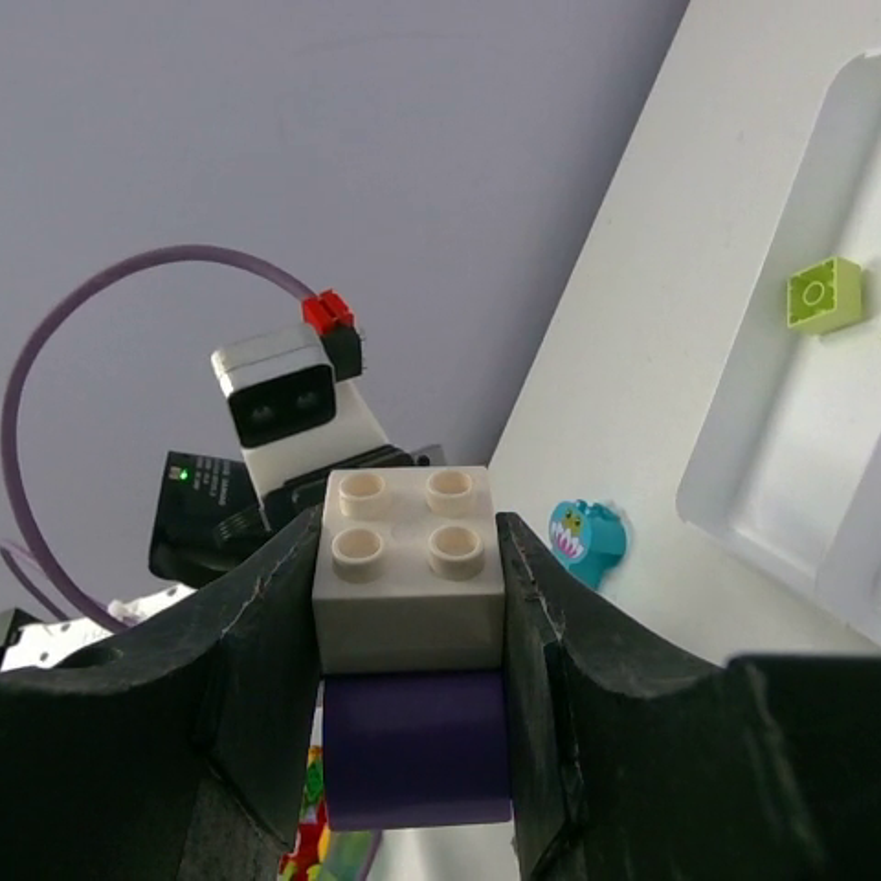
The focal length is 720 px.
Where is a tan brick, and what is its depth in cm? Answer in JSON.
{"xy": [406, 562], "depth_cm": 12.3}
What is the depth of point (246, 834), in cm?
8.3
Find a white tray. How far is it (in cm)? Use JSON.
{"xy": [713, 494], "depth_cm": 43.7}
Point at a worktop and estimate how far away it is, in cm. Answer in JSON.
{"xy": [665, 274], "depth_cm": 56.2}
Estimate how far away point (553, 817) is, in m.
0.068
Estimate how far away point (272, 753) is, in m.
0.093
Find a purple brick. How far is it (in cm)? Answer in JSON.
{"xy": [410, 751], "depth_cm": 11.5}
